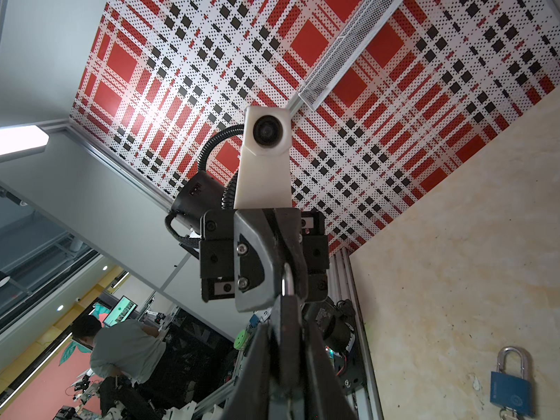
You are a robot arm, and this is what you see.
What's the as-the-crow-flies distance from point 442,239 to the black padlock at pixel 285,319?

I'd say 548 mm.

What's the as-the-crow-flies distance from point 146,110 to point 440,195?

I'd say 849 mm.

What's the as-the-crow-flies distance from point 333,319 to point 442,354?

I'd say 194 mm.

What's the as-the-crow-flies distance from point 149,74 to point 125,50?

I'd say 78 mm.

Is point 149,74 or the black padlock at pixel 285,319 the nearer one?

The closer one is the black padlock at pixel 285,319.

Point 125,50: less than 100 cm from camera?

Yep

